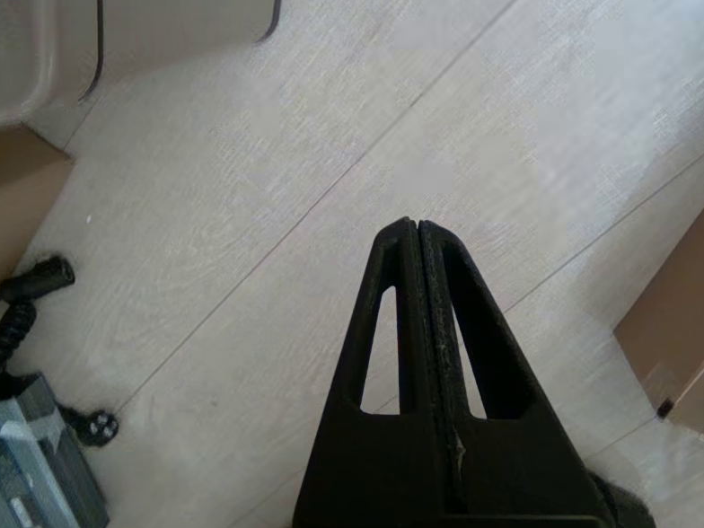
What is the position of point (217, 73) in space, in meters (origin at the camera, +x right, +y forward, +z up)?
(-0.118, 0.508, 0.166)

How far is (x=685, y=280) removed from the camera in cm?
48.3

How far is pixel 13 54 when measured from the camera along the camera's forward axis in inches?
7.80

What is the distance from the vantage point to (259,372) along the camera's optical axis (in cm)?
63.7

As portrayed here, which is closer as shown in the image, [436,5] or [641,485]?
[436,5]

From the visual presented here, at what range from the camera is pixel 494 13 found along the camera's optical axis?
0.458 metres

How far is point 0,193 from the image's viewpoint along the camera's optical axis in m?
0.462

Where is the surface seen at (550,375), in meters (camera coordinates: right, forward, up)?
(0.201, 0.589, -0.114)

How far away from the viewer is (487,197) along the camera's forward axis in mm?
522

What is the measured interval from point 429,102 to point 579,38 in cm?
12.8

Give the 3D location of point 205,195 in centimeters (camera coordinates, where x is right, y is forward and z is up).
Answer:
(-14.2, 56.0, 6.6)

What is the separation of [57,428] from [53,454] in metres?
0.029

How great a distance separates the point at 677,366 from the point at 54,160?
564mm

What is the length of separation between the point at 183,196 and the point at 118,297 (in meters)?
0.143

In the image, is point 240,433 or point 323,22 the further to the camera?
point 240,433

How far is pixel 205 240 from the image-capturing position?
58.1cm

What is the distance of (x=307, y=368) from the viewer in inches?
24.69

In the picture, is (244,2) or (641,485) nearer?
(244,2)

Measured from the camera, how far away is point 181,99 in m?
0.523

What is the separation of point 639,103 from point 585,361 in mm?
253

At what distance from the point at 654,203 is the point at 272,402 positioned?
436mm
